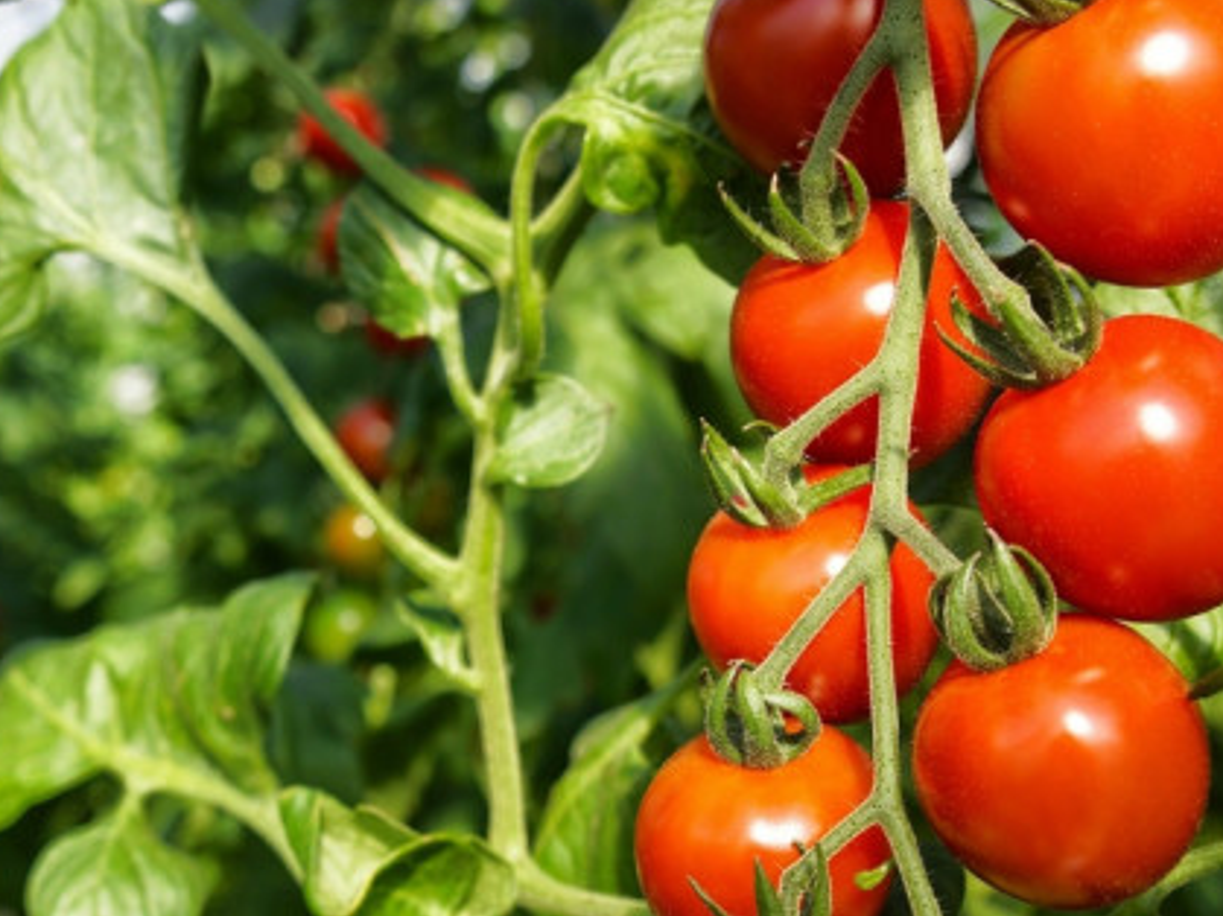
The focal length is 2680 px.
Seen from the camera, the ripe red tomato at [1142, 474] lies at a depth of 28.8 centimetres.
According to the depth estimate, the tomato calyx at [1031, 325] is 28.8 centimetres from the camera.
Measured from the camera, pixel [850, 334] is 30.8 centimetres away.
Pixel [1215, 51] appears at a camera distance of 29.4 centimetres.
